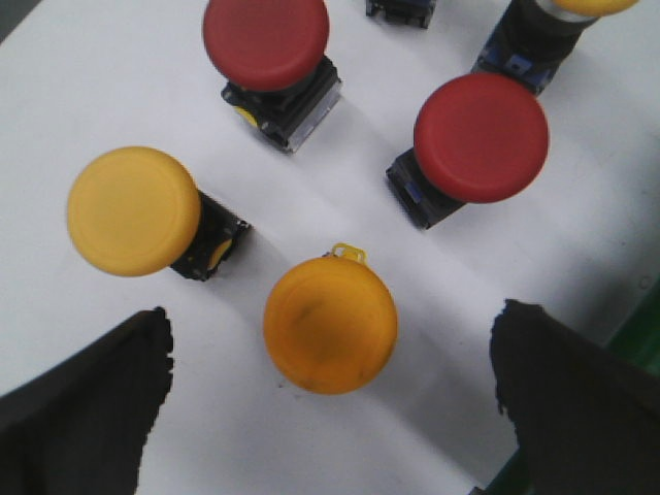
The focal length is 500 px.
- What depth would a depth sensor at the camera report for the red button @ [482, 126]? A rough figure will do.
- That's 0.14 metres.
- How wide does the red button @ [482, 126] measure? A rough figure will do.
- That'd be about 0.04 metres.
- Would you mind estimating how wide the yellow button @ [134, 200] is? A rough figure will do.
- Maybe 0.04 metres.
